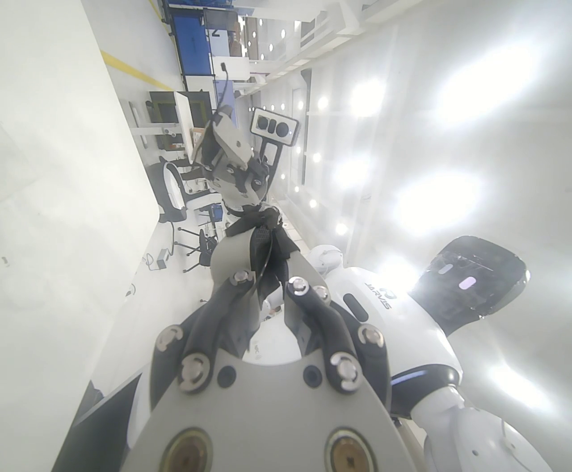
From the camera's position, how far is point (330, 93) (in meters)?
4.591

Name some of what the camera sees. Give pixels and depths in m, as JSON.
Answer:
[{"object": "thin dark strap", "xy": [267, 259], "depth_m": 0.144}]

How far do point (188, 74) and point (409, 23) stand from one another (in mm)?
4375

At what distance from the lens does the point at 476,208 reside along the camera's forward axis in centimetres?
207.6

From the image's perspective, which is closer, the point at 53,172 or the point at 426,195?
the point at 53,172

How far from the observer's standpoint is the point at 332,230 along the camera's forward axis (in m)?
5.400

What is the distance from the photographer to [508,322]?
2240mm

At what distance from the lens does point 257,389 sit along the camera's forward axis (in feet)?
0.203

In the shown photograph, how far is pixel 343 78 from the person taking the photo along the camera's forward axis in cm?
403.4

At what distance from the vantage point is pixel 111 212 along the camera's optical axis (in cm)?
41.4

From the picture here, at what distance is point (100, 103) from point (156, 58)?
4291 millimetres

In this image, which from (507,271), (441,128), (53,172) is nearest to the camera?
(53,172)

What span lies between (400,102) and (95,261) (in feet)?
11.812

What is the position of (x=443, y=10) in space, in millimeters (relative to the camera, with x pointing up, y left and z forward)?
(2337, -1763, 2084)

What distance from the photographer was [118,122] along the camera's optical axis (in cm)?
51.3

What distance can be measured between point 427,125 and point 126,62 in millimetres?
3609

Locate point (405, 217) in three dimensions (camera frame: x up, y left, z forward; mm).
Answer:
(248, -1861, 2853)

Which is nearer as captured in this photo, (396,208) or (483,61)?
(483,61)
